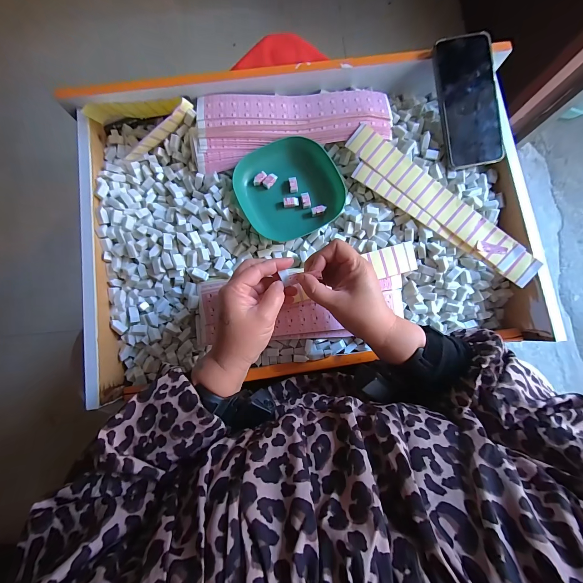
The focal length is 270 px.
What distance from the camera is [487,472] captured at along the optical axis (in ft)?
0.601

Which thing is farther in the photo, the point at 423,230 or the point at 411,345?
the point at 423,230

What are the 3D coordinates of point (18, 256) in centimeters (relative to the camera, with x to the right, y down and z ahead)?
(-93.2, -12.0, 92.7)

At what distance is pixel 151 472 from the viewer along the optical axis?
237mm

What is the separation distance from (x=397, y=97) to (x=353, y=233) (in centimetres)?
23.5

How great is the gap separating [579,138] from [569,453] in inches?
56.88

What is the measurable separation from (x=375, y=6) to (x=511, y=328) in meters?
1.297

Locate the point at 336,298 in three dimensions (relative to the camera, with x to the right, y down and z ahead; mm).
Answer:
(46, 7, 274)

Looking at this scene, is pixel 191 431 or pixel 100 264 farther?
pixel 100 264

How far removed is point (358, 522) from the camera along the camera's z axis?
16.4cm

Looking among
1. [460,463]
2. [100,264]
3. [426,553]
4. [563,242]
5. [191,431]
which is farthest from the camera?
[563,242]

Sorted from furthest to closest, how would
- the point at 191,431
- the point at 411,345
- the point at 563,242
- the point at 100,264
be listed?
the point at 563,242 > the point at 100,264 > the point at 411,345 > the point at 191,431

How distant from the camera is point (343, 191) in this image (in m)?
0.369

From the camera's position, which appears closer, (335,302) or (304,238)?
(335,302)

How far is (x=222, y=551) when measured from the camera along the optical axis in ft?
0.528

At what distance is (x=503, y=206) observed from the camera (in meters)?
0.384

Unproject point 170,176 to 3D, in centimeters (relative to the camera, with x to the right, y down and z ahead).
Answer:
(-17.4, -16.5, 39.2)

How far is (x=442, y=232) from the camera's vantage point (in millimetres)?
367

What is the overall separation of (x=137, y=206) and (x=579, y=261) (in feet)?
4.604

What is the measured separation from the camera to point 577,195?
3.422 feet

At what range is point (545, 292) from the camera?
1.146 ft

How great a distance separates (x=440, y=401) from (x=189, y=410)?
248 mm

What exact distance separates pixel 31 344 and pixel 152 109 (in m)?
1.069
